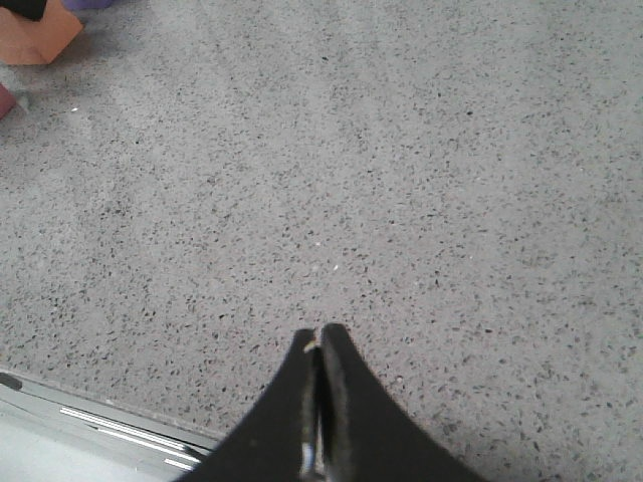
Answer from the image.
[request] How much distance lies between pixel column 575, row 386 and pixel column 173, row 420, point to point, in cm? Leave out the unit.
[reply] 17.6
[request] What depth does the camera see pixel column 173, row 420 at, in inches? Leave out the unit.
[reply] 9.1
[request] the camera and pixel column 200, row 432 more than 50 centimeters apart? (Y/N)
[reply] N.
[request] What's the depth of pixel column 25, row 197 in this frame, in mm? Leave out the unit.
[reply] 360
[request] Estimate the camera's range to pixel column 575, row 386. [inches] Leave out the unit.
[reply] 7.9
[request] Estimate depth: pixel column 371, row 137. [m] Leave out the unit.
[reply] 0.315
